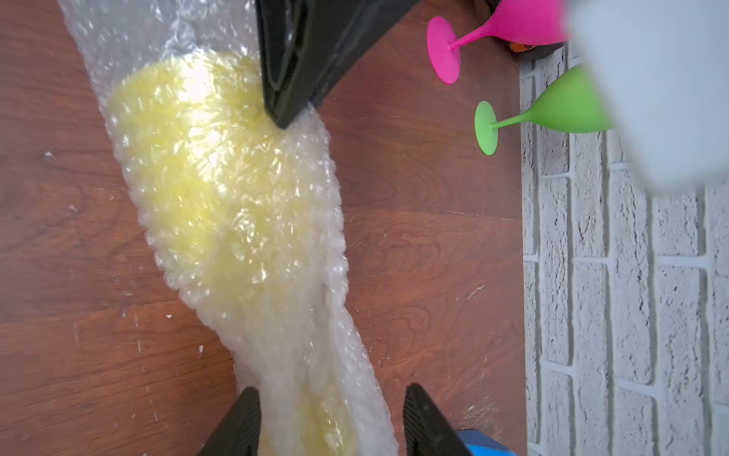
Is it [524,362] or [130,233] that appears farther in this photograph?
[524,362]

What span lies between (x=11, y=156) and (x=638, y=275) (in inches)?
25.11

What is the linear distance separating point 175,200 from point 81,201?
71mm

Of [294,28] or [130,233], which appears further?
[130,233]

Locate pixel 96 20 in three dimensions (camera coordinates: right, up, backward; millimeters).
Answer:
(-94, 67, -97)

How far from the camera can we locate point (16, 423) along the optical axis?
11.3 centimetres

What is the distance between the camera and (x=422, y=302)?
31.6cm

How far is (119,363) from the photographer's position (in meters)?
0.14

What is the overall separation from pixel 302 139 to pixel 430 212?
0.24 metres

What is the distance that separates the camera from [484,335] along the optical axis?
41.8 centimetres

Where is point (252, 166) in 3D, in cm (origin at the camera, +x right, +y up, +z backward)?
(-4.3, 2.2, -11.0)

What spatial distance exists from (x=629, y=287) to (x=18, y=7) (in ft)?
2.13

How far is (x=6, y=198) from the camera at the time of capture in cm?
11.5

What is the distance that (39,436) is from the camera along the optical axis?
0.12m

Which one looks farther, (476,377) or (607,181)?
(607,181)

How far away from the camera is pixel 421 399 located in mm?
82

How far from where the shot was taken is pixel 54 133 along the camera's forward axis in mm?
126
